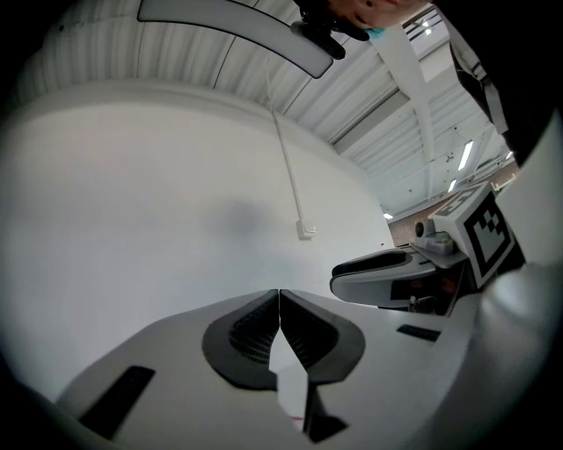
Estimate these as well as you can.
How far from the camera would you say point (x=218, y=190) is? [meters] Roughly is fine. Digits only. 0.49
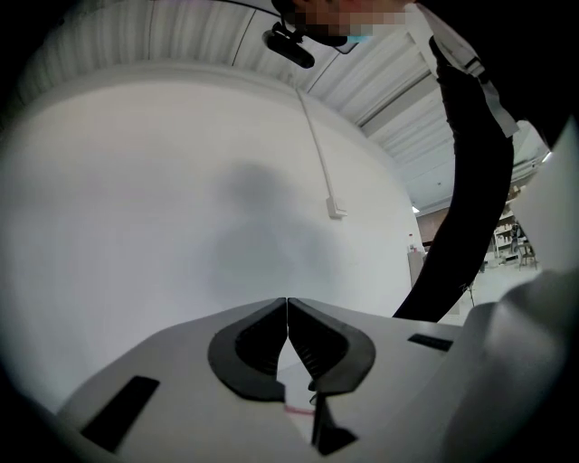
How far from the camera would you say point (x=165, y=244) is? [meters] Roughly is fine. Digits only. 0.28
